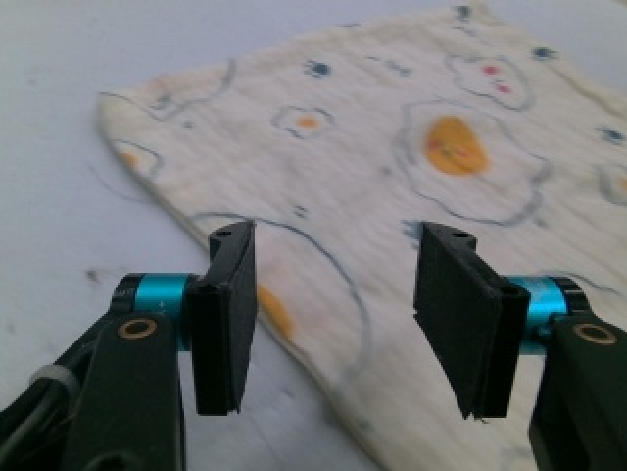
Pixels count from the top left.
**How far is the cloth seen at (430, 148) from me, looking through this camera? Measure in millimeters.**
220 millimeters, roughly.

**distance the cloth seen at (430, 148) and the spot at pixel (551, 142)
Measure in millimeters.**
Around 80 millimeters.

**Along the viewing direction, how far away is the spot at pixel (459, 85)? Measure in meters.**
The spot at pixel (459, 85) sits about 0.264 meters away.

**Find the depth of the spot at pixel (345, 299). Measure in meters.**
0.156 meters.

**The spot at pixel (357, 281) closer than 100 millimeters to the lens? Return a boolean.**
False

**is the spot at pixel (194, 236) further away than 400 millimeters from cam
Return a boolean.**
False

